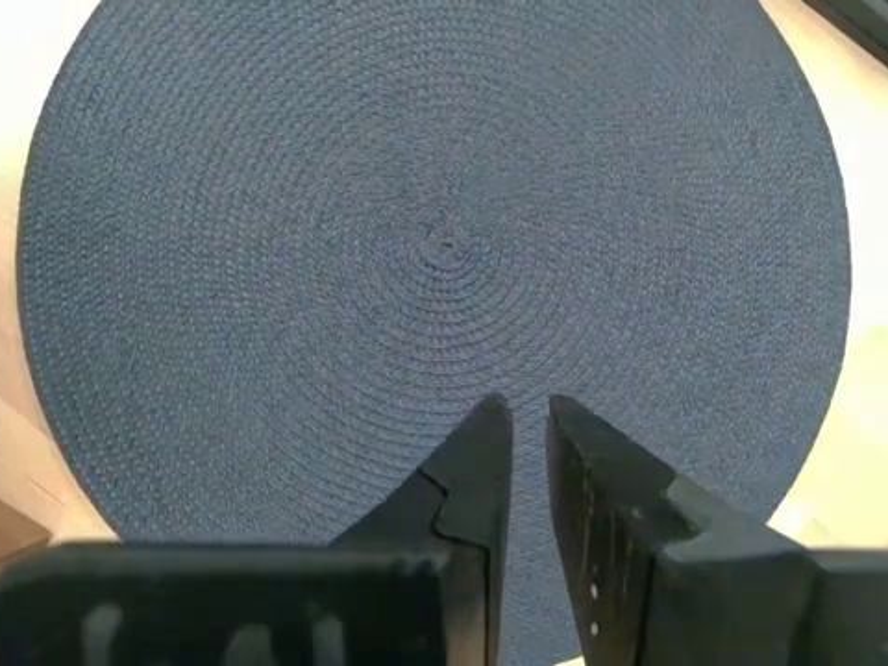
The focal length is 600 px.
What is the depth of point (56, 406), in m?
0.26
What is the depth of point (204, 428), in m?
0.26
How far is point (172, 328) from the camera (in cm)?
26.4
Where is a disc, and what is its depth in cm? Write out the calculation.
Position in the image: (391, 209)
Opposite edges: (24, 333), (844, 333)
Span in the image = 844 − 24 = 820 px
Actual span ≈ 36.9 cm
Depth = focal length × actual span / span in the image = 600 × 36.9 / 820 = 27.0 cm
